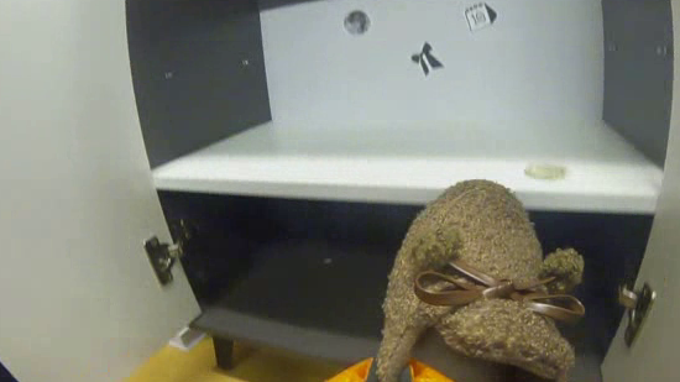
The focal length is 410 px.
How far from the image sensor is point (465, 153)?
342 millimetres

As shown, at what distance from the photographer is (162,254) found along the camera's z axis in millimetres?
400

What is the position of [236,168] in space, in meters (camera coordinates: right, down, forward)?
(-0.102, -0.025, 0.383)

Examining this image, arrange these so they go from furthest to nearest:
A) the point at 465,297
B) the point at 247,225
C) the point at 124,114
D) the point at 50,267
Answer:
the point at 247,225 → the point at 124,114 → the point at 50,267 → the point at 465,297

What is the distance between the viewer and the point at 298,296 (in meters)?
0.471

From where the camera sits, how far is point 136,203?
0.375m

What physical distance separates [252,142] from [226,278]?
203 mm

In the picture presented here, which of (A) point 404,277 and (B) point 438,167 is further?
(B) point 438,167

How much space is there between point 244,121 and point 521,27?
41.6 centimetres

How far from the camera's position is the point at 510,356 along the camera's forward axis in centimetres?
11.1

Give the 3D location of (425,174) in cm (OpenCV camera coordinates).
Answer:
(6.7, -1.4, 30.4)

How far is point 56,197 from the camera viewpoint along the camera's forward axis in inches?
11.40

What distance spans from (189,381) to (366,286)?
0.298m

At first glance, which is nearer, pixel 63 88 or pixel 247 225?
pixel 63 88

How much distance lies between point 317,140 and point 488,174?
0.792 feet

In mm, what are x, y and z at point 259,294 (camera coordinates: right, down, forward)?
(-105, 147, 480)

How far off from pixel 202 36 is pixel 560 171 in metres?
0.457

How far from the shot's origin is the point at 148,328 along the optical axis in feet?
1.224

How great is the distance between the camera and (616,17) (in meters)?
0.322

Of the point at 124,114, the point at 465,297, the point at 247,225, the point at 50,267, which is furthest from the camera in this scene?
the point at 247,225

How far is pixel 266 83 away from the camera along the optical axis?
60.9cm

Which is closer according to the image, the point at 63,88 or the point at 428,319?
the point at 428,319

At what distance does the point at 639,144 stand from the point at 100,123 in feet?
1.700
